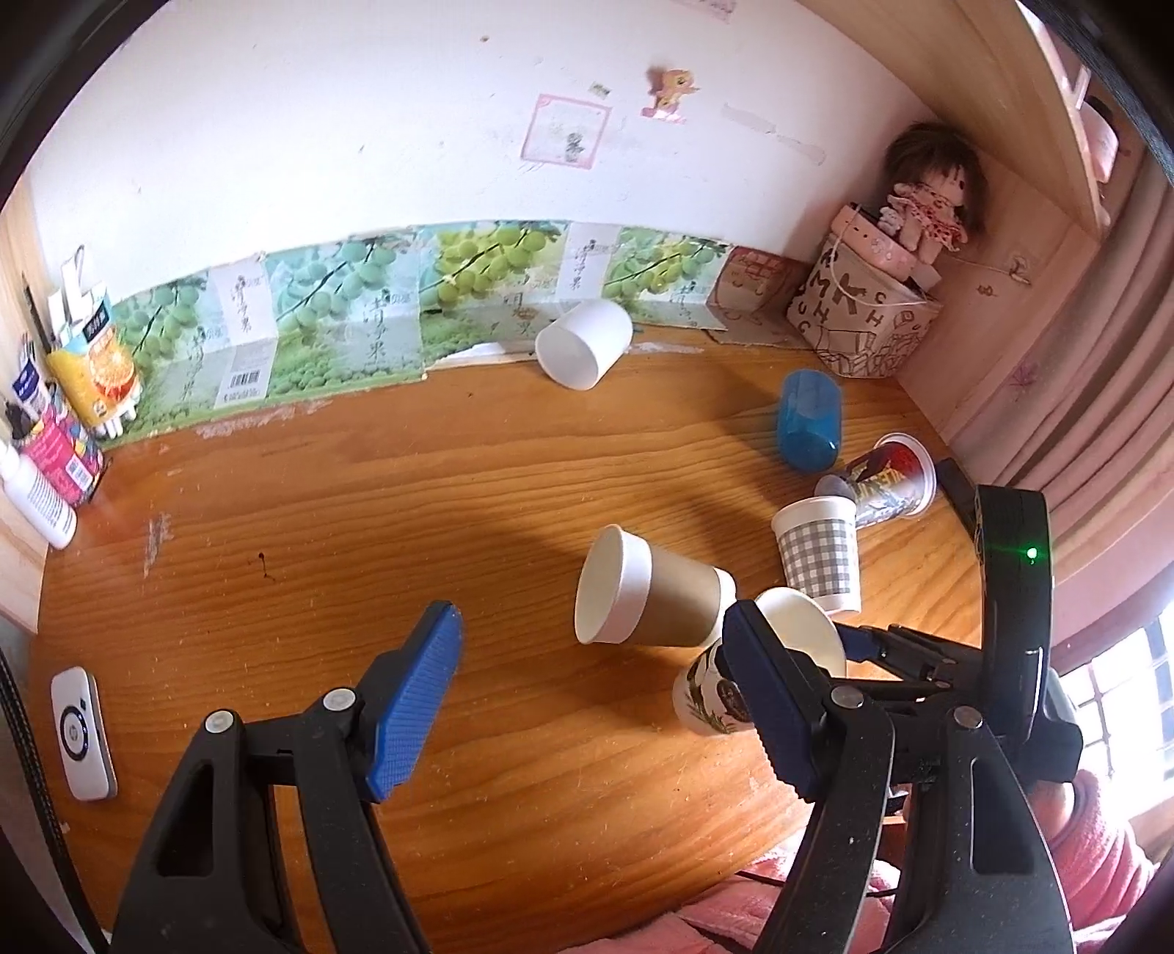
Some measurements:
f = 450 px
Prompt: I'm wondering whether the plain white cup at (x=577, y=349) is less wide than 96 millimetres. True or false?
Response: True.

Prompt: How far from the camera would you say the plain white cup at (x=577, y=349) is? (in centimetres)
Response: 36.7 centimetres.

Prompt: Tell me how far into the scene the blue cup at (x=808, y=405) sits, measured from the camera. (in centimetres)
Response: 39.4 centimetres.

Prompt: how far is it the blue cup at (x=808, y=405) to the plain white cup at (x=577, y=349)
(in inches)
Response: 8.9 inches.

